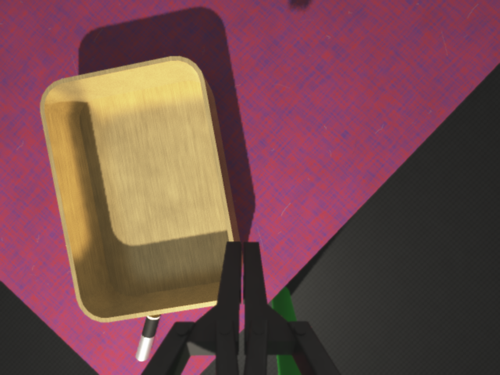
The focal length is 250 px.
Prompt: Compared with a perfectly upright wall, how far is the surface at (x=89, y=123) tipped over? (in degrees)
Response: 90 degrees

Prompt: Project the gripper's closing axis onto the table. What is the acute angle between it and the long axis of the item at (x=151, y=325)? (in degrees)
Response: 75 degrees

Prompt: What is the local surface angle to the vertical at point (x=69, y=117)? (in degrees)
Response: 0 degrees

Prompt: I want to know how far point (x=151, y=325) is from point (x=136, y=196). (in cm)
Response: 14.0 centimeters

